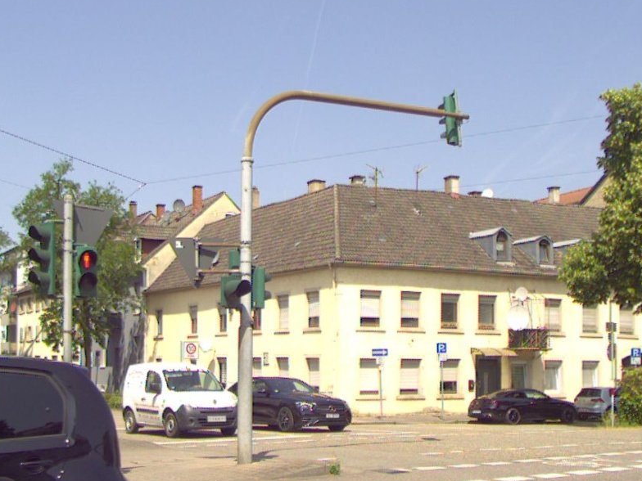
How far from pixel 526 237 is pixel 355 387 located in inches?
477

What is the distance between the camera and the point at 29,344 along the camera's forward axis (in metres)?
73.0

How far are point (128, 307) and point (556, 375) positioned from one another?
27.8 m

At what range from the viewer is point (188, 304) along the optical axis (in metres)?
46.4

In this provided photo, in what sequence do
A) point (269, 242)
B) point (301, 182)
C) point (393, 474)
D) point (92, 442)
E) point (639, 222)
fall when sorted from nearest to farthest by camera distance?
point (92, 442) → point (393, 474) → point (639, 222) → point (269, 242) → point (301, 182)

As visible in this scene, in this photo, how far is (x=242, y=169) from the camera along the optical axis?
477 inches

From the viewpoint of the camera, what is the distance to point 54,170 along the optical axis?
46.3 m

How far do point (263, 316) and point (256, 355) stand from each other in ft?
6.69

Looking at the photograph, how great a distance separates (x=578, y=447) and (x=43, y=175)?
38.0 m

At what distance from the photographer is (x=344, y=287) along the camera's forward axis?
34759 millimetres

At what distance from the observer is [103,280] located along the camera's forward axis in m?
45.6

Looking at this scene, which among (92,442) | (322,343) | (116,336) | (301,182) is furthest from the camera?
(116,336)

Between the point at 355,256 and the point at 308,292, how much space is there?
2954 mm

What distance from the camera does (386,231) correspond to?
38335mm

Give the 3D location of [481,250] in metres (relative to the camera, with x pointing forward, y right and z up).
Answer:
(39.53, 7.49, -0.55)

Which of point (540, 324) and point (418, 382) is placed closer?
point (418, 382)

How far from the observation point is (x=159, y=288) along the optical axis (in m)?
49.3

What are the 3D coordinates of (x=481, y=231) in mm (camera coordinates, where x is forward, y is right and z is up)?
(39858, 7571, 302)

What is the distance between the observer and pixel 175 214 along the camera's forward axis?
56.7 metres

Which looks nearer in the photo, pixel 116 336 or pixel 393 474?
pixel 393 474

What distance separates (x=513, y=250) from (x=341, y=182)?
9122 mm

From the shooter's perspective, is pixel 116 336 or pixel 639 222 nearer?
pixel 639 222

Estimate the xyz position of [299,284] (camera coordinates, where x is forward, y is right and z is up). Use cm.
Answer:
(3671, -104, -192)
